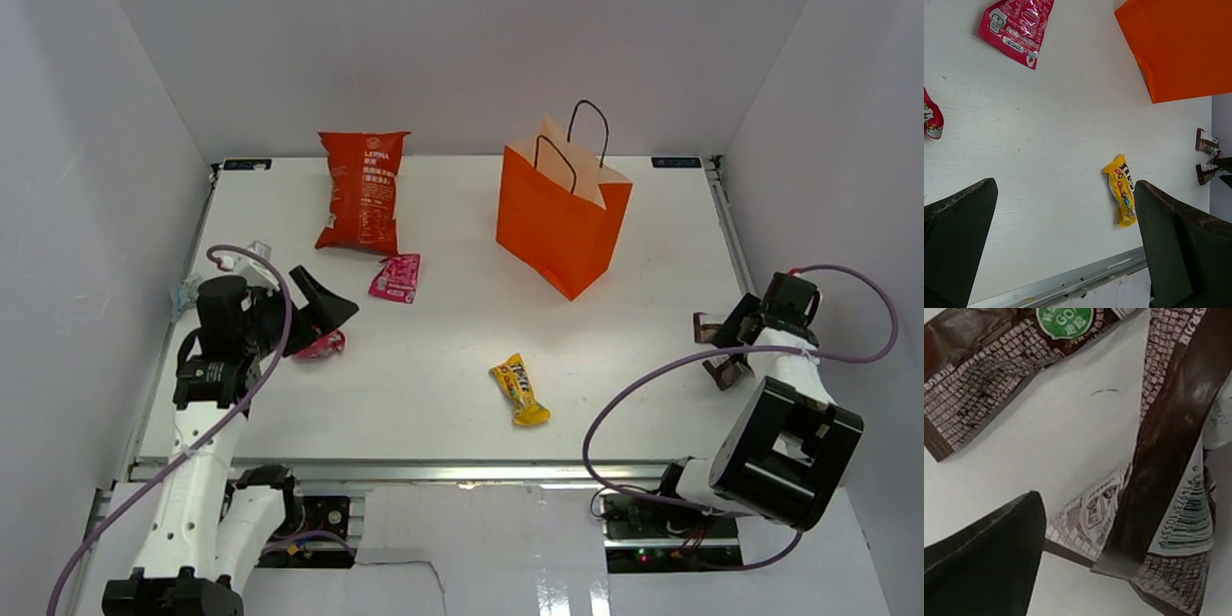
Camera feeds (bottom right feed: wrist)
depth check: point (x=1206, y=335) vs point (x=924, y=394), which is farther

point (x=924, y=394)

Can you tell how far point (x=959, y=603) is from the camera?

0.100 m

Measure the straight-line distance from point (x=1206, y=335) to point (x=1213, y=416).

0.020 m

